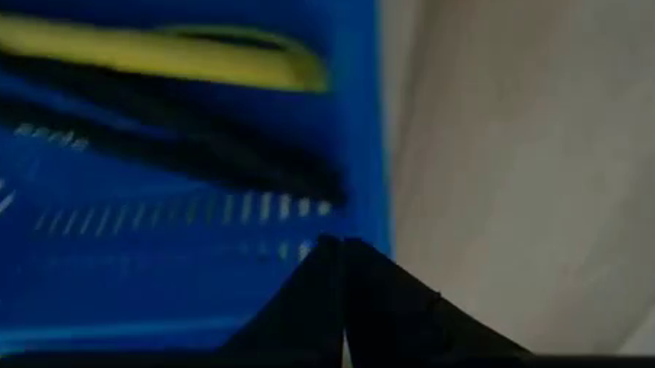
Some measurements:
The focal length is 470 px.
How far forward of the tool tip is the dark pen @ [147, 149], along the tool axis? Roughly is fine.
5cm

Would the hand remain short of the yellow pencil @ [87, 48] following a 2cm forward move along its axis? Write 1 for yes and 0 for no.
1

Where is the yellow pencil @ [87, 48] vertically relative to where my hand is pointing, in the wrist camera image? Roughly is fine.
up: 5cm

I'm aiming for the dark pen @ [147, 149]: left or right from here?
left

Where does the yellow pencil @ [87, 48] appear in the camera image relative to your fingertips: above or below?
above

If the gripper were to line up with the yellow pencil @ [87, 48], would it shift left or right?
left

